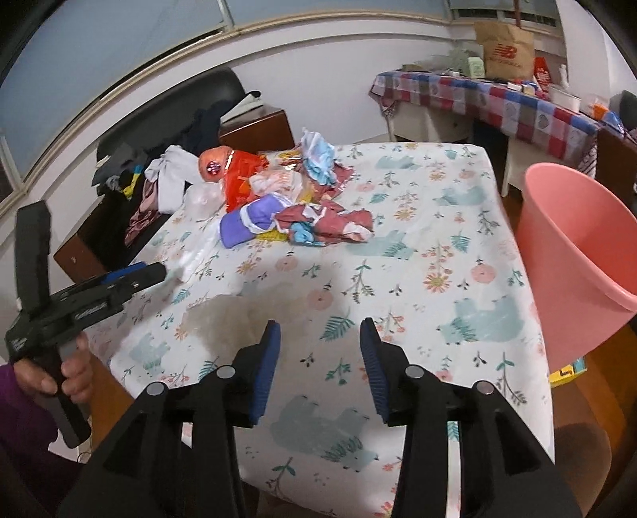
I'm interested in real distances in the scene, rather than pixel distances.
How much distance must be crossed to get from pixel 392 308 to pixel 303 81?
137.6cm

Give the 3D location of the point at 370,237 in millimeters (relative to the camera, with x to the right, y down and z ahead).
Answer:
(47, -25, 230)

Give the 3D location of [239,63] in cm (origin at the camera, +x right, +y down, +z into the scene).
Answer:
(-40.5, -100.3, 87.9)

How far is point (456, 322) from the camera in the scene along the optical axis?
5.80 inches

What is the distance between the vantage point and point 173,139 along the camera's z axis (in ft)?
2.301

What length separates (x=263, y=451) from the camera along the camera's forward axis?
0.110m

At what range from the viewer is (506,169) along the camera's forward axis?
812 mm

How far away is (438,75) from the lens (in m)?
0.857

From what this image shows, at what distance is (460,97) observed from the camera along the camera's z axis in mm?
779

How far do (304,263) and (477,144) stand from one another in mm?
1697

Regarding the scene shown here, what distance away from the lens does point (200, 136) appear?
663mm

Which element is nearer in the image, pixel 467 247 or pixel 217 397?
pixel 217 397

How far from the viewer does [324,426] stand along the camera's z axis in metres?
0.121

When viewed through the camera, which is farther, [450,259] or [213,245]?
[213,245]

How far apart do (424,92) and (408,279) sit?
125.2 cm

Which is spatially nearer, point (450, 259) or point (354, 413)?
point (354, 413)

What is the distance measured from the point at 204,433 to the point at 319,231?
182mm

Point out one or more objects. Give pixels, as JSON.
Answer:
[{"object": "pink bin", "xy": [577, 247]}]
